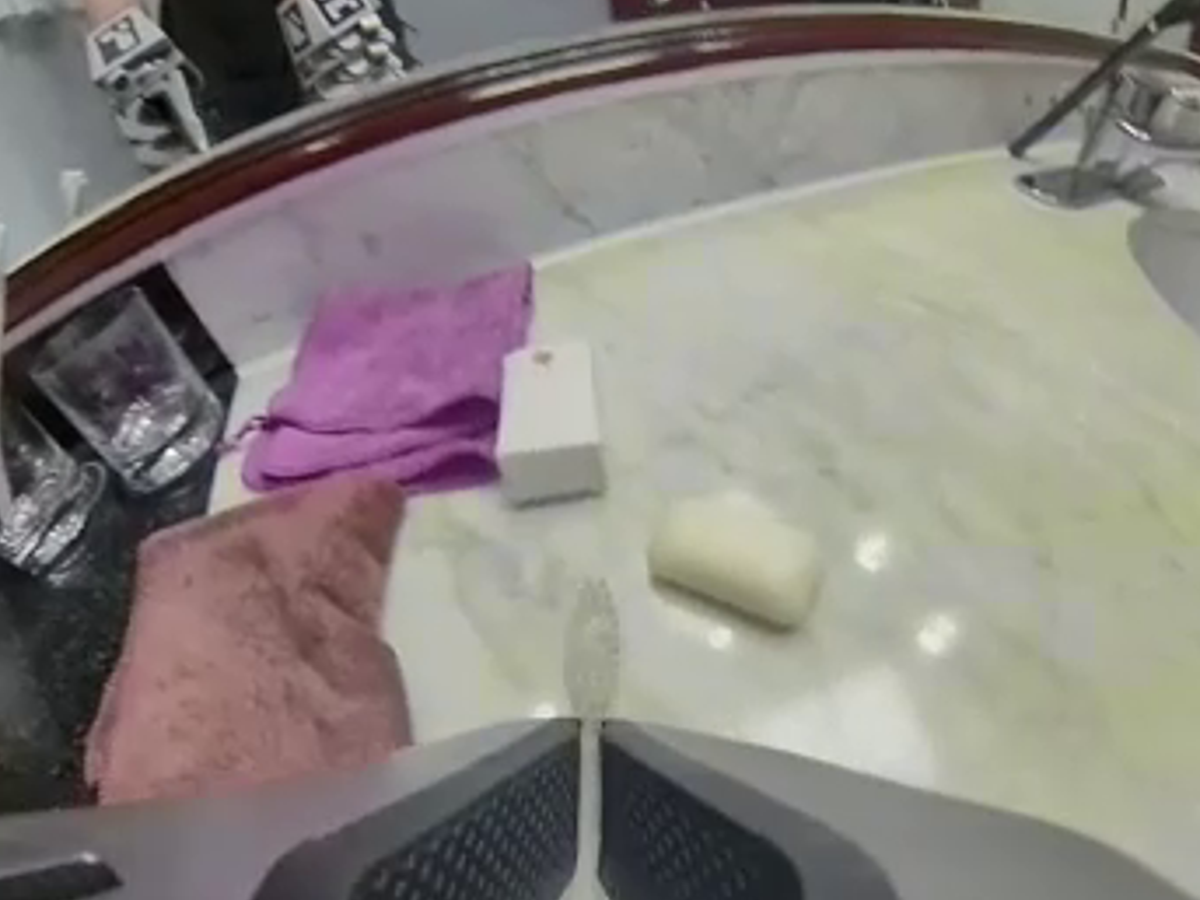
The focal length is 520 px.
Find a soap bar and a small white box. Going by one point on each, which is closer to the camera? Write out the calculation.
Soap bar: pixel (736, 558), depth ≈ 16.3 cm
Small white box: pixel (544, 421), depth ≈ 20.1 cm
Compare the depths: 16.3 < 20.1
Answer: soap bar
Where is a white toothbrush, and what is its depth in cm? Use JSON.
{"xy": [593, 663], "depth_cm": 11.7}
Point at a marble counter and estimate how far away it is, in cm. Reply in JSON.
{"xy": [1047, 555], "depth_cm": 15.7}
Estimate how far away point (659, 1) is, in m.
1.29
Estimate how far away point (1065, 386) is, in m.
0.21
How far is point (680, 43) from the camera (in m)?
0.28
